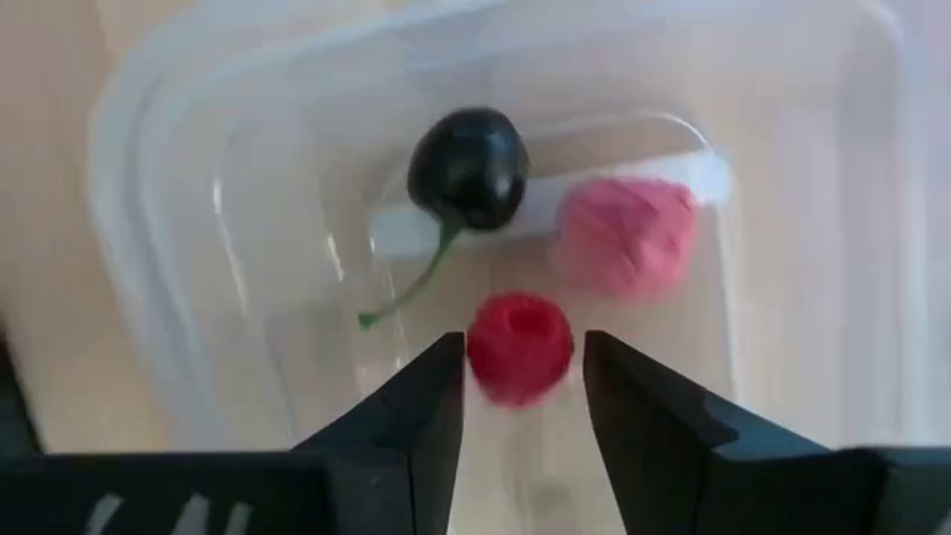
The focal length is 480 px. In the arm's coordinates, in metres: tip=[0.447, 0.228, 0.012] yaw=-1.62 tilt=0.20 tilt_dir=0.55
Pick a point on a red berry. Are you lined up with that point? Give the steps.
Red berry: pixel (519, 347)
Where the gripper would land: (526, 353)
Gap right in the picture ≈ -0.001 m
Gap up in the picture ≈ 0.005 m
Picture right, in the arm's axes = (cos(yaw), sin(yaw)) = (cos(-1.62), sin(-1.62)) = (-0.049, -0.999)
Picture up, in the arm's axes = (-sin(yaw), cos(yaw)) = (0.999, -0.049)
Move = gap right * picture right + gap up * picture up = -0.001 * (-0.049, -0.999) + 0.005 * (0.999, -0.049) = (0.005, 0.001) m
Goal = tip + move = (0.447, 0.228) + (0.005, 0.001) = (0.452, 0.229) m
Length of the move = sqrt(0.005^2 + 0.001^2) = 0.005 m
Lined up (within 0.02 m)? 0.005 < 0.02, so yes
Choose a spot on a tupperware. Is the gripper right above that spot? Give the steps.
Tupperware: pixel (180, 177)
Where the gripper would land: (526, 353)
Gap right in the picture ≈ -0.079 m
Gap up in the picture ≈ 0.040 m
Picture right, in the arm's axes = (cos(yaw), sin(yaw)) = (cos(-1.62), sin(-1.62)) = (-0.049, -0.999)
Picture up, in the arm's axes = (-sin(yaw), cos(yaw)) = (0.999, -0.049)
Move = gap right * picture right + gap up * picture up = -0.079 * (-0.049, -0.999) + 0.040 * (0.999, -0.049) = (0.044, 0.077) m
Goal = tip + move = (0.447, 0.228) + (0.044, 0.077) = (0.491, 0.305) m
Length of the move = sqrt(0.044^2 + 0.077^2) = 0.089 m
Lined up (within 0.02 m)? 0.089 >= 0.02, so no
